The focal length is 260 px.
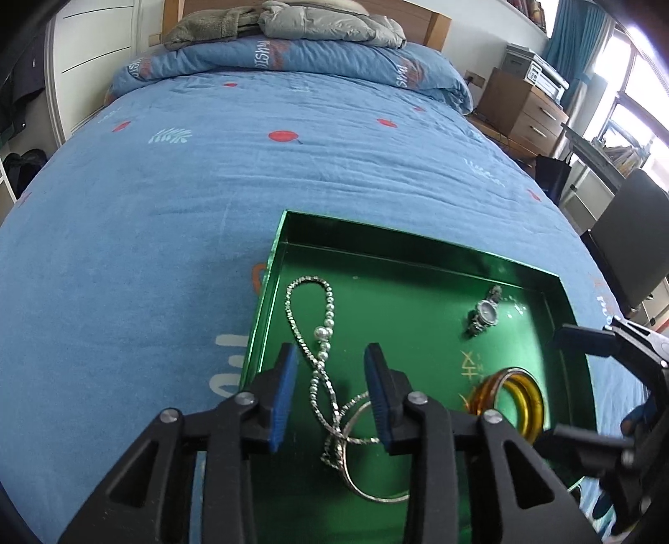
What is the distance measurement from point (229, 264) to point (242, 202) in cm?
7.4

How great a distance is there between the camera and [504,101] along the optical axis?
1026 mm

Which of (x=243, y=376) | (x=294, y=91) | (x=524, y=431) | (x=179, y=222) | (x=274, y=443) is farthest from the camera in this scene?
(x=294, y=91)

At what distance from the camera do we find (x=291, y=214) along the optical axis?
6.91 inches

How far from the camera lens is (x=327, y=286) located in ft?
0.590

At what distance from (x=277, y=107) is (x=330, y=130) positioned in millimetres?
140

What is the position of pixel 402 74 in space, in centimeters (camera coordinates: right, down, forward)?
(28.1, -82.5, 74.4)

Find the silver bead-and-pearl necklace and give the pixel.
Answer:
(322, 334)

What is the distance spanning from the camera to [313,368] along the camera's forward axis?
0.146 metres

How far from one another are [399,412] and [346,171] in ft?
0.902

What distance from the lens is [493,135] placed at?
1090 millimetres

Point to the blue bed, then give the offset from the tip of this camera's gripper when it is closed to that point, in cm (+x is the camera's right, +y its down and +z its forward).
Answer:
(167,188), offset (-17.4, -13.4, 8.8)

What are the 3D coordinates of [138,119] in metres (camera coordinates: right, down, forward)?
(-0.403, -0.340, 0.340)

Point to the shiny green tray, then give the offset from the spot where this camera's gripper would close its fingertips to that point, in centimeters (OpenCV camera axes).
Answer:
(418, 250), offset (7.1, -6.0, 7.0)

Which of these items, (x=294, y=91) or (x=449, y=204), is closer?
(x=449, y=204)

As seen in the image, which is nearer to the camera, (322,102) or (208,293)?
(208,293)

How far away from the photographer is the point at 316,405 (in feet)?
0.438

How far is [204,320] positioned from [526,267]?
0.286m

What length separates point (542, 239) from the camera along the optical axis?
0.320m

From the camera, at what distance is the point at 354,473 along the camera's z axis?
113 mm
